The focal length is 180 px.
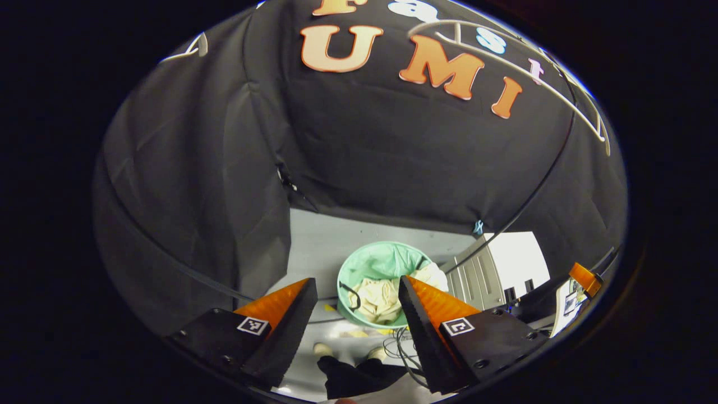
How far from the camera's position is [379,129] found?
826 mm

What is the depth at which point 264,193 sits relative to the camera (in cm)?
93.7

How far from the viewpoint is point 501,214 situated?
4.095ft

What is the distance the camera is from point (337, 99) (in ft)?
2.336

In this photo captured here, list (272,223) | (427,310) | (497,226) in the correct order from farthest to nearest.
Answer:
(497,226) → (272,223) → (427,310)

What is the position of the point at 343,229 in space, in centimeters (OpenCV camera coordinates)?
(-12.0, 20.6, 132.5)

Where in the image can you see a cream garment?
[380,298]

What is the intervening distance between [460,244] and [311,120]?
1.542 meters

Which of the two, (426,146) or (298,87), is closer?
(298,87)

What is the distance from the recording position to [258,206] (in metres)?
0.902

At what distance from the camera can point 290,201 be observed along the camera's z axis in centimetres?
132.2

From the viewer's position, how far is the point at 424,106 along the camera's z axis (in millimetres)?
693

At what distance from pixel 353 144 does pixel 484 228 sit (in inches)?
57.49

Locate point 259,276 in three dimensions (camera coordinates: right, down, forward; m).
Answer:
(-0.588, 0.479, 0.863)

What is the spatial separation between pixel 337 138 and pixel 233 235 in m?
0.790

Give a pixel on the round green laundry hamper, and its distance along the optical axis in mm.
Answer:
[359, 258], 697 mm

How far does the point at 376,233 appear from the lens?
52.63 inches

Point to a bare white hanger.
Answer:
(504, 64)

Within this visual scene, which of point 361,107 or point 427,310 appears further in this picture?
point 361,107

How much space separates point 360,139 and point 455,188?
2.401ft
